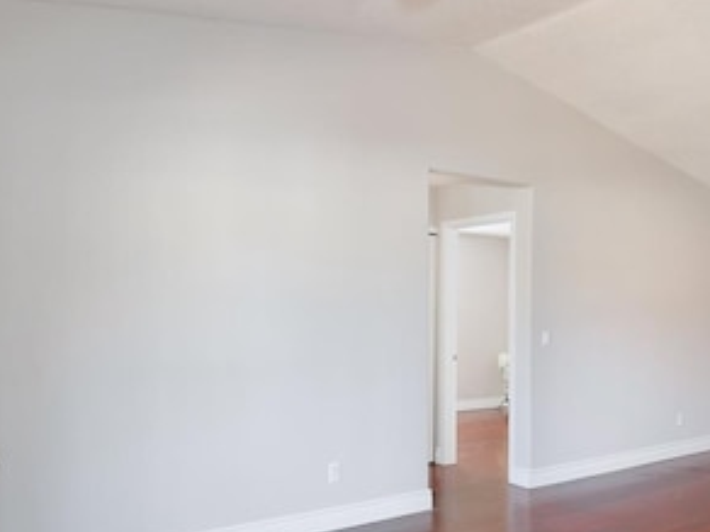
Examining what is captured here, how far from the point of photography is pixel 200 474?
4269 mm

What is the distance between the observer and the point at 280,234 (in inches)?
179

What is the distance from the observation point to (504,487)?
5.54m

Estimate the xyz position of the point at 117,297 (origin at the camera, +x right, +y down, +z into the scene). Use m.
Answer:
(-1.17, 0.17, 4.13)

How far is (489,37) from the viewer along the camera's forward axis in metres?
4.94

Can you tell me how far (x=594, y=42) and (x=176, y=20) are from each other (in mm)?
2560

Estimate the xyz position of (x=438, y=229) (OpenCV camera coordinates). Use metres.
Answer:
(0.76, -0.31, 6.49)

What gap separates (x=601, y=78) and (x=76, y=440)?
4.07 meters

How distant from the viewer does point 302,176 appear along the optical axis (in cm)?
463

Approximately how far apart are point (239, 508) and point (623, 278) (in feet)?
11.8

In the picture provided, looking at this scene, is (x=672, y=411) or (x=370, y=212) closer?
(x=370, y=212)

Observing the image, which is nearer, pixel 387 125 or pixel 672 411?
pixel 387 125

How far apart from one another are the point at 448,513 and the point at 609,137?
10.9ft

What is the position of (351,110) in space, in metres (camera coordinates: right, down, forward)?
(0.01, -0.97, 4.80)

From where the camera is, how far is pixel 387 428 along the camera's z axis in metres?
4.86

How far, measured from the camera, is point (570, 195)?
5.73 metres

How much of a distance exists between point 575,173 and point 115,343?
3578 mm

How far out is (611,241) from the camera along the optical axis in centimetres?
596

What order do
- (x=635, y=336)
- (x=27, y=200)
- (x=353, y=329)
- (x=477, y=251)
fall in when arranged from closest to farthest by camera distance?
(x=27, y=200) < (x=353, y=329) < (x=635, y=336) < (x=477, y=251)

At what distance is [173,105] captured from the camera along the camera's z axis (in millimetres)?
4297

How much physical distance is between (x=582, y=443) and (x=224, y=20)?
13.1 feet

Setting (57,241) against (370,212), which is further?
(370,212)

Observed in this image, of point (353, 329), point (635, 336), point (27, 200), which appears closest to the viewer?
point (27, 200)
